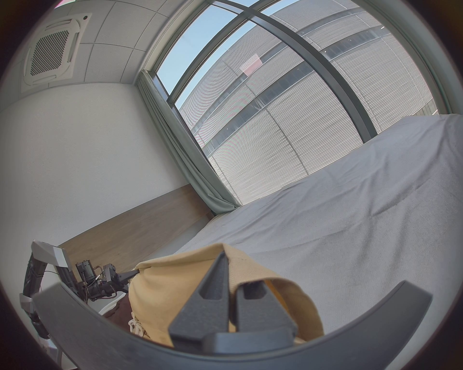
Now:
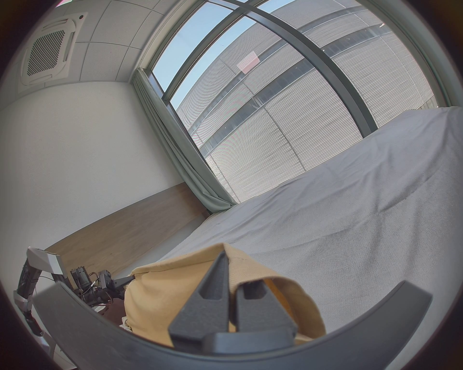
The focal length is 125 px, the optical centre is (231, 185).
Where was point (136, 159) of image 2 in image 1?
[142, 161]
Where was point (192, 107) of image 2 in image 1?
[194, 108]
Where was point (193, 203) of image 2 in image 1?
[198, 204]
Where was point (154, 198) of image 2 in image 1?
[160, 199]
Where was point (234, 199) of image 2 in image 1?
[237, 200]
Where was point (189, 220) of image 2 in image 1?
[194, 221]
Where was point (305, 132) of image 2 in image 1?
[307, 137]
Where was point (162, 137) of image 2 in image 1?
[167, 140]
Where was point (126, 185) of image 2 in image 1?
[132, 186]
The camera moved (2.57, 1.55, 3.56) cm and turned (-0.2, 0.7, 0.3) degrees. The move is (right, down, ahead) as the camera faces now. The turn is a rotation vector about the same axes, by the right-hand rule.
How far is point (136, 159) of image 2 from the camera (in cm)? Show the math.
Same point in image 1: (142, 161)
Lens distortion: too large to triangulate
Depth: about 107.5 cm
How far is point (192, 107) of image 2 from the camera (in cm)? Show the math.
Same point in image 1: (194, 108)
Lens distortion: too large to triangulate
Depth: about 120.6 cm
